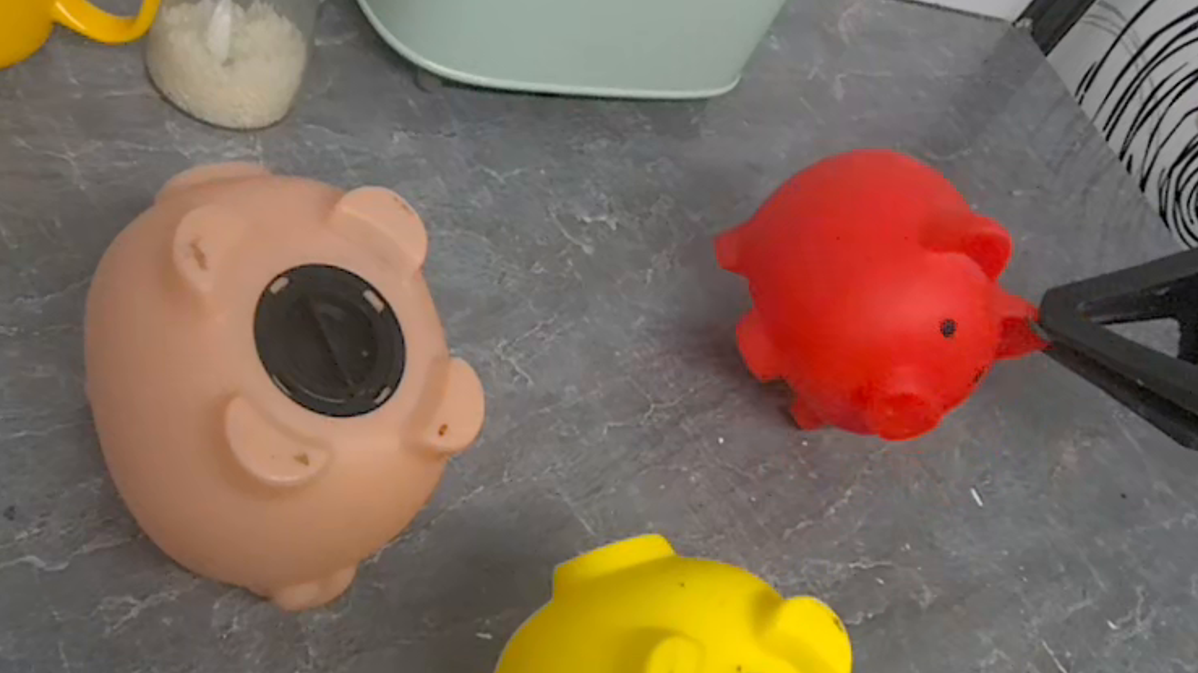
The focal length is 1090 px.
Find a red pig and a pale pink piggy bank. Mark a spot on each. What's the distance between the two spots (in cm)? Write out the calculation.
Red pig: at (889, 317), depth ≈ 43.4 cm
Pale pink piggy bank: at (282, 398), depth ≈ 28.7 cm
Difference across the image ≈ 20.4 cm
Depth difference = 43.4 - 28.7 = 14.7 cm
Distance = √(difference across the image² + depth difference²) = √(20.4² + 14.7²) = 25.1 cm
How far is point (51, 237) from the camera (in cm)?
39.5
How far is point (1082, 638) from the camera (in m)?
0.50
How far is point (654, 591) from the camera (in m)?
0.30
